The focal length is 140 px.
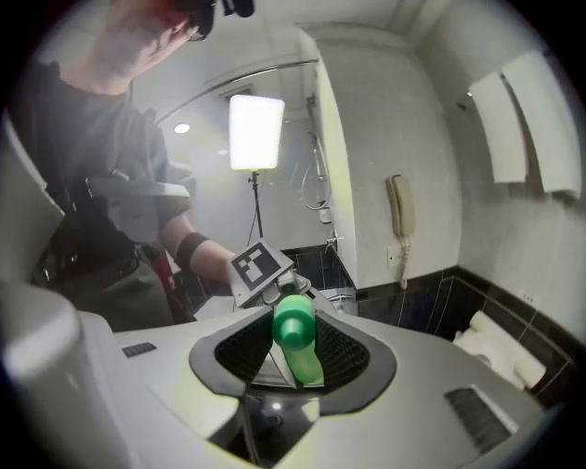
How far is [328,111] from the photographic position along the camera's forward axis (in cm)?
52.5

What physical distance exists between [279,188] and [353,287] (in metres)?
0.93

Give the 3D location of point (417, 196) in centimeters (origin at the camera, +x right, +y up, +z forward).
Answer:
(48.0, 15.0, 42.5)

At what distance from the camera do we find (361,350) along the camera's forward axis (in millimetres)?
50

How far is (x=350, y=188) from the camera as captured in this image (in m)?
0.47

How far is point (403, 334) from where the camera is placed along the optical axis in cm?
5.0

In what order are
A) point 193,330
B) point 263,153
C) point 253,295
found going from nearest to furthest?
1. point 193,330
2. point 253,295
3. point 263,153

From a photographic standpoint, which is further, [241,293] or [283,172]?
[283,172]

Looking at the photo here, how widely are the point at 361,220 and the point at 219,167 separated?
1.34 meters

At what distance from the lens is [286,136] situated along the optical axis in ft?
3.24

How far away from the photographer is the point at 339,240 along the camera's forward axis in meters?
0.82

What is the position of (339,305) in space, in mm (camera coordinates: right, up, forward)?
(375, -572, 1028)

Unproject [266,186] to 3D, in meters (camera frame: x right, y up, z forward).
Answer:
(-0.225, 0.418, 1.165)

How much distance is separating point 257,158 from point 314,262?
100.3cm

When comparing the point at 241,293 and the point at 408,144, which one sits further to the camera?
the point at 408,144

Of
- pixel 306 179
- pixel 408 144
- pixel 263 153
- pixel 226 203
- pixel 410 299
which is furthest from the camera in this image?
pixel 226 203

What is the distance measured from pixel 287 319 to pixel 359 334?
51 millimetres

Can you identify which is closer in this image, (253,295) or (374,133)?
(253,295)

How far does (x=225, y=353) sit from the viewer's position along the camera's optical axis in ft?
0.17

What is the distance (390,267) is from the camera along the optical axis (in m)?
0.49

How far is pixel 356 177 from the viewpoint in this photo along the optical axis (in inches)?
17.65

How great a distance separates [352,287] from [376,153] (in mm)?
551

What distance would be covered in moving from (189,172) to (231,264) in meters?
1.62
